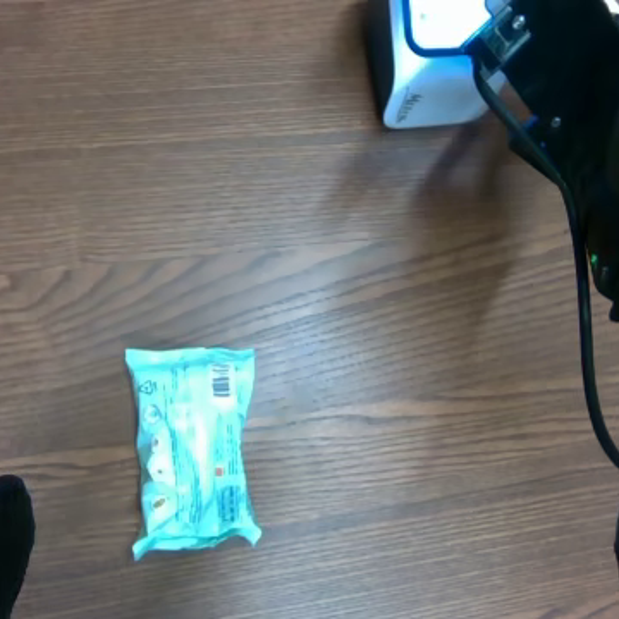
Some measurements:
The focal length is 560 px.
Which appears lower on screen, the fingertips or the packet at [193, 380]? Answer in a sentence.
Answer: In the image, the fingertips appear lower than the packet at [193, 380].
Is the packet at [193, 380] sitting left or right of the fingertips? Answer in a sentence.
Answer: To line up with the packet, the gripper must shift left.
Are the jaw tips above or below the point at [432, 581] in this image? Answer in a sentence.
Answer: The jaw tips appear above the point at [432, 581] in the image.
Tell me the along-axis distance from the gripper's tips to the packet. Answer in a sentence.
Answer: Looking down the gripper's axis, the fingertips are behind the packet by 242 mm.
